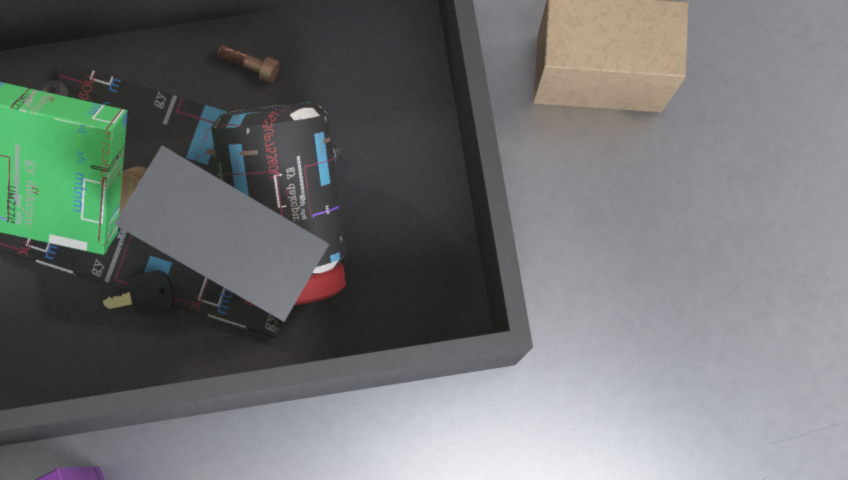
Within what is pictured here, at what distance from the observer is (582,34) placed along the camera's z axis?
2.186ft

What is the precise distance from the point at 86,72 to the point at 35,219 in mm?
117

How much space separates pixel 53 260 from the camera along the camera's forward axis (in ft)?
2.30

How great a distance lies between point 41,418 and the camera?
57.9 cm

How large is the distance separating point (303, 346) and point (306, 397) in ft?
0.10

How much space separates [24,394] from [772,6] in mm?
532

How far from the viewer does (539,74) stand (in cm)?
69.9

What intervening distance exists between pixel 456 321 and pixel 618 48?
0.19 metres

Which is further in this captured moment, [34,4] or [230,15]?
[230,15]

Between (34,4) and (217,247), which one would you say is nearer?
(217,247)

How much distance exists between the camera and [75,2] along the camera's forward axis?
68.4cm

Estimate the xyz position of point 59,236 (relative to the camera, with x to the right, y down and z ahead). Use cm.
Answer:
(-21.0, -0.2, 65.9)

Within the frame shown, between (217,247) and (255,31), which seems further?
(255,31)

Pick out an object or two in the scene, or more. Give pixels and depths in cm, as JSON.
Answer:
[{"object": "box", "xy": [611, 53], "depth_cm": 66.4}, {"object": "bolt", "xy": [252, 63], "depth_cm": 72.3}]

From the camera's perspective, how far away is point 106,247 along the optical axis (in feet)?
2.19

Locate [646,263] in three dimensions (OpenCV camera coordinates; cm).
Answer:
(13.9, 1.5, 71.4)

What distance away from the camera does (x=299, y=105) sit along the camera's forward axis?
64.9 cm

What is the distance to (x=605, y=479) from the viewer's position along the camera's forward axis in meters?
0.69
